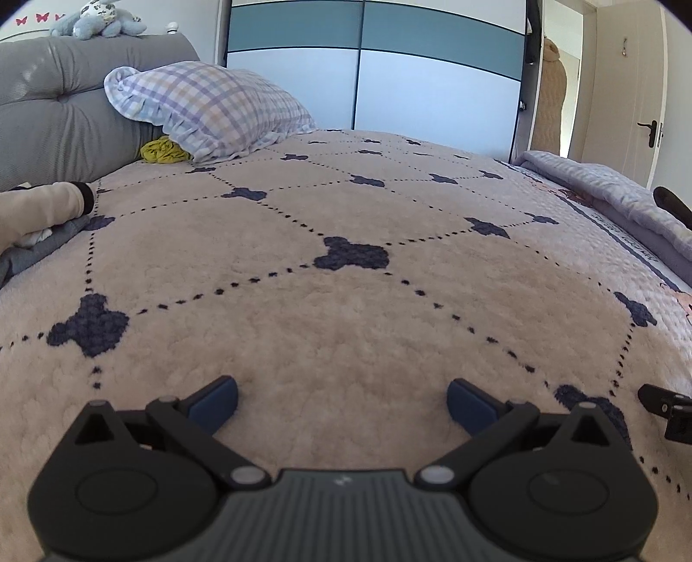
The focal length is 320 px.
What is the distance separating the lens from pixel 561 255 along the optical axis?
1.056 feet

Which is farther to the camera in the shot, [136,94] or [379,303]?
[136,94]

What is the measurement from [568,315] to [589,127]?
2.589 metres

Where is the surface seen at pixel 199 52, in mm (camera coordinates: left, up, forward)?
(702, 1237, 1103)

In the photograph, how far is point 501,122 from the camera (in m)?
1.351

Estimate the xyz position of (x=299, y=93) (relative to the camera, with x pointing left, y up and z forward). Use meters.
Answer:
(0.219, 1.088, 1.399)

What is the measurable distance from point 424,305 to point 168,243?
222 millimetres

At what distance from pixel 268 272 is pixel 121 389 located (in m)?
0.131

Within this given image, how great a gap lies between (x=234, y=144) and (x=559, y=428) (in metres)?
0.704

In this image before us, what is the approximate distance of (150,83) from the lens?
50.8cm

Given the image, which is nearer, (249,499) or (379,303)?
(249,499)

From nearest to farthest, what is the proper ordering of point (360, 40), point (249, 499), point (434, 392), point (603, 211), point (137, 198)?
point (249, 499)
point (434, 392)
point (137, 198)
point (603, 211)
point (360, 40)

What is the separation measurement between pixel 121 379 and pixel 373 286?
16.5 centimetres

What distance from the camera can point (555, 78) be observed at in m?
1.321

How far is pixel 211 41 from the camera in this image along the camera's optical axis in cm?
116.8

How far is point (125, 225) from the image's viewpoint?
0.948ft

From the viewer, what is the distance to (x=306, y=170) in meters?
0.526

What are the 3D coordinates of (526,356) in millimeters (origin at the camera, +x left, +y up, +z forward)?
(-108, -31, 167)

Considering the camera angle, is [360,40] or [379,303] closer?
[379,303]

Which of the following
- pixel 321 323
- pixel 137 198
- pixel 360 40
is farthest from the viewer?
pixel 360 40

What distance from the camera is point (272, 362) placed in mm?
150

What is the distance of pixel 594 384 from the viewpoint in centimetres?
15.1

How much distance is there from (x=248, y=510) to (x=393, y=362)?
117mm
